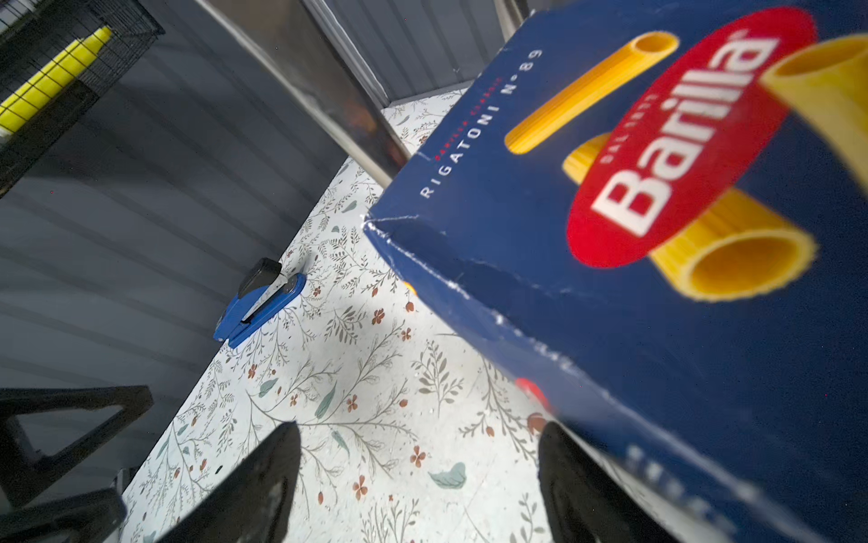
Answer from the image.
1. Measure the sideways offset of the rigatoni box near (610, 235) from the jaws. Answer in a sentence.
Compared with the fingertips, the rigatoni box near (610, 235) sits off to the side by 5.0 centimeters right.
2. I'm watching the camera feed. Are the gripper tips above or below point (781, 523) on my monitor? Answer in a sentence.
The gripper tips appear above point (781, 523) in the camera image.
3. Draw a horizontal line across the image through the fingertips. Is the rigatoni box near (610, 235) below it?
No.
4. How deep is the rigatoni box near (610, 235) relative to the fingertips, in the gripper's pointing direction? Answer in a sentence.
Ignoring sideways offset, the rigatoni box near (610, 235) is ahead of the fingertips along the approach axis by 1.0 centimeters.
